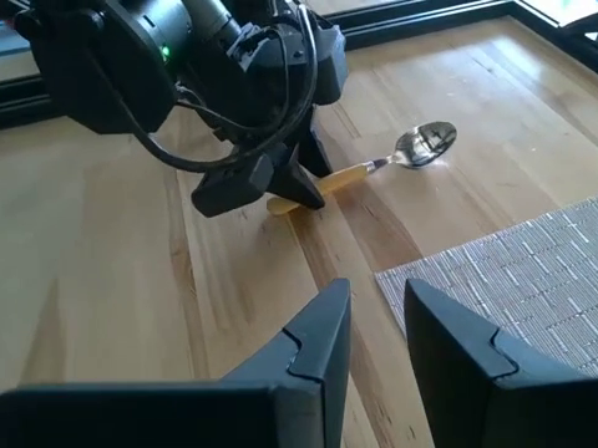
ok so the spot at pixel <132, 212> and the spot at pixel <208, 65>, which one is further away from the camera in this shot Answer: the spot at pixel <132, 212>
For the log: distance between the spot at pixel <208, 65> and the spot at pixel <579, 279>? (in centimetres) Answer: 30.6 centimeters
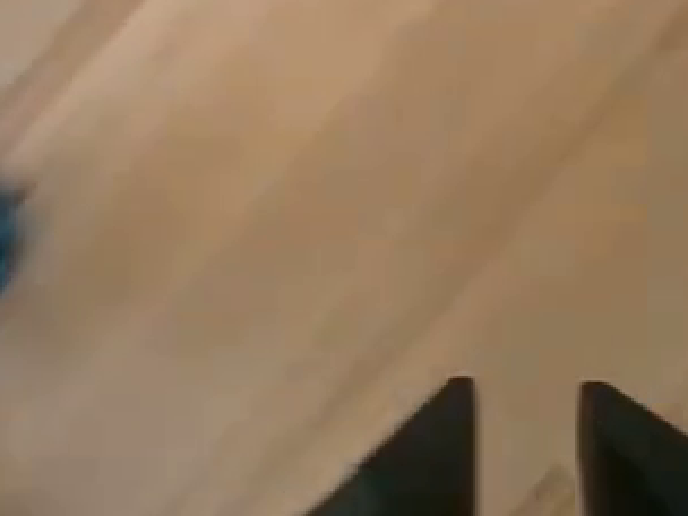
ok so the spot at pixel <231, 216> and the spot at pixel <3, 96>, which one is further away from the camera in this shot Answer: the spot at pixel <3, 96>
For the log: distance between the spot at pixel <80, 397> and the spot at pixel <279, 93>? (in centimetres) Answer: 11.6 centimeters
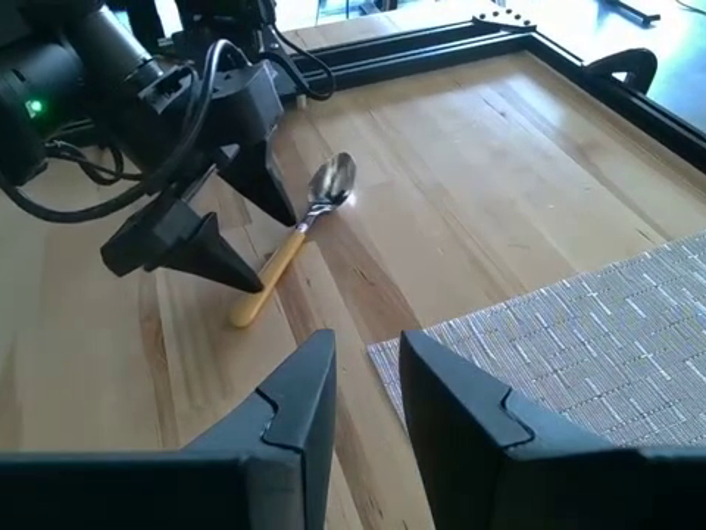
ok so the spot at pixel <444, 89> and the spot at pixel <430, 265>, which one is further away from the camera in this shot Answer: the spot at pixel <444, 89>
For the log: distance between the spot at pixel <290, 105> and the spot at pixel <358, 496>? (in centimetres) Answer: 40.9 centimeters
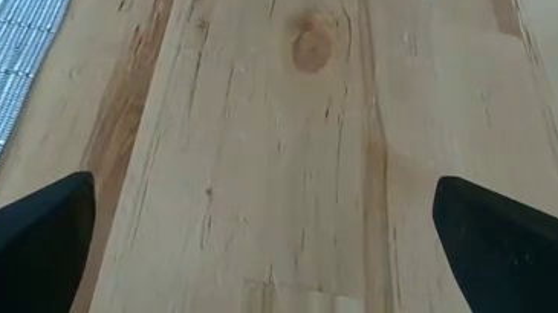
ok so the spot at pixel <318, 158> and the spot at pixel <170, 296>, which one is further away from the camera in this shot Answer: the spot at pixel <318, 158>
For the log: distance between the spot at pixel <318, 158> and the spot at pixel <83, 312>? (in centimetres) Answer: 10.2 centimeters
